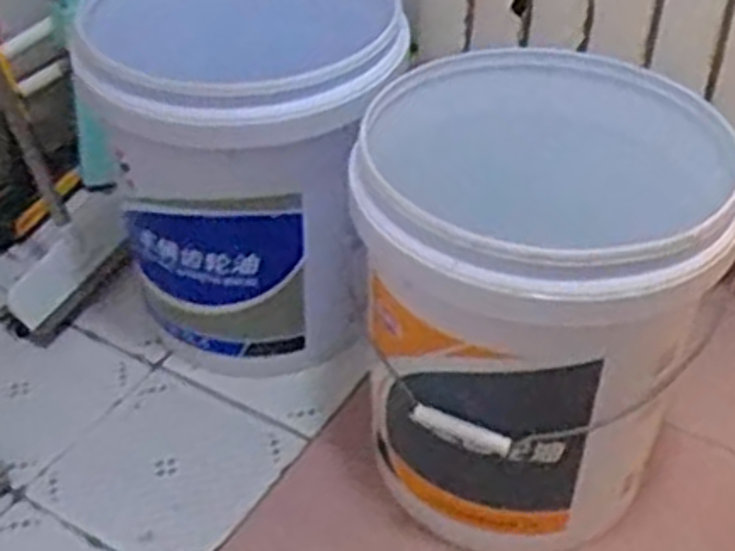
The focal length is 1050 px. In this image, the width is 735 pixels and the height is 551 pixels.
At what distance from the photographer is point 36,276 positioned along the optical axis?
3.987 feet

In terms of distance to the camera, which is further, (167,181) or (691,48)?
(691,48)

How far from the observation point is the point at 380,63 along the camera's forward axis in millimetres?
937

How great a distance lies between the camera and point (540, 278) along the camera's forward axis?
0.728 m

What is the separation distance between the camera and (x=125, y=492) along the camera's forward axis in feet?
3.337

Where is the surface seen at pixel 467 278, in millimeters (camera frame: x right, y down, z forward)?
(71, 2, 758)

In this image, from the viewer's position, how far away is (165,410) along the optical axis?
3.632 ft

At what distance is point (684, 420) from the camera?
43.01 inches

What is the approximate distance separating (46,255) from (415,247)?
61.5 cm

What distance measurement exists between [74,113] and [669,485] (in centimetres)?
86.1

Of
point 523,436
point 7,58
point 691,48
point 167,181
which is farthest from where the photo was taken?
point 7,58

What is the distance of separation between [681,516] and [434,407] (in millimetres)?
308

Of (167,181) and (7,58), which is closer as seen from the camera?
(167,181)

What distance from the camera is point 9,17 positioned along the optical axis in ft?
4.538

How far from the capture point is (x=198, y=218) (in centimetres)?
98.8

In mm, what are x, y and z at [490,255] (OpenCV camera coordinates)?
(86, -14, 741)

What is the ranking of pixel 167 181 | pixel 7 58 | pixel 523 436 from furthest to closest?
pixel 7 58
pixel 167 181
pixel 523 436

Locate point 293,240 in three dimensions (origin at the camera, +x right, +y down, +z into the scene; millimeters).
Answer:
(-71, -34, 1006)

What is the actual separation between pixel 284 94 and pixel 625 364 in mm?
358

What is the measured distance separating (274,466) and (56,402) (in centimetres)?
25.0

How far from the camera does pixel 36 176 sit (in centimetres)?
132.7

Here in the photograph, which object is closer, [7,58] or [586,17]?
[586,17]

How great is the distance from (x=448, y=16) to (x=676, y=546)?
0.606 metres
